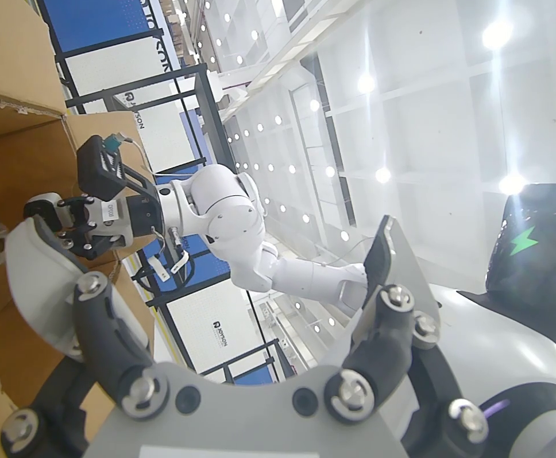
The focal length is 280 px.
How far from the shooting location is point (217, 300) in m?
3.33

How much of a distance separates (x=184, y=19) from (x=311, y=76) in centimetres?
420.8

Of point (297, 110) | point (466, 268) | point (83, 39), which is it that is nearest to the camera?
point (83, 39)

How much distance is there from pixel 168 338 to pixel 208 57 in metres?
7.50

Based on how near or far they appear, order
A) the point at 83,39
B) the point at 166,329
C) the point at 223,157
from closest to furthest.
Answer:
1. the point at 223,157
2. the point at 83,39
3. the point at 166,329

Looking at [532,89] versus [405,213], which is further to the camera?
[405,213]

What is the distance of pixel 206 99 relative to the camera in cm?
93.8

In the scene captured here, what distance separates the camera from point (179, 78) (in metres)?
2.53

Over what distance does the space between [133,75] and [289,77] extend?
468.6cm

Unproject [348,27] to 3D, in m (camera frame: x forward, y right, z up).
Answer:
(4.766, 1.309, 3.654)

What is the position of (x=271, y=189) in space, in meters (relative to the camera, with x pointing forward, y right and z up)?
(8.223, -0.184, 1.194)

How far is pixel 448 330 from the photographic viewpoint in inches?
16.15

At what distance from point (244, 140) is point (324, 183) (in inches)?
120.76

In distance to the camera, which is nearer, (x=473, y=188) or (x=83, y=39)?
(x=83, y=39)

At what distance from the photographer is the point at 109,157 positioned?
25.5 cm

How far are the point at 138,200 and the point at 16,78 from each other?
0.17 m

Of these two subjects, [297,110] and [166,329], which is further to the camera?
[297,110]

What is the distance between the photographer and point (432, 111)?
13.821 feet

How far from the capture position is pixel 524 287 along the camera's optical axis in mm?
465

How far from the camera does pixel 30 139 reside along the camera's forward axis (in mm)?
318

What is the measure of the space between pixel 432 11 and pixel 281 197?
17.317ft

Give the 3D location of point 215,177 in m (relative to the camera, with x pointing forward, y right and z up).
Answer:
(0.390, -0.091, 0.074)

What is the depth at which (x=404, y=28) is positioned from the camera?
4.08m
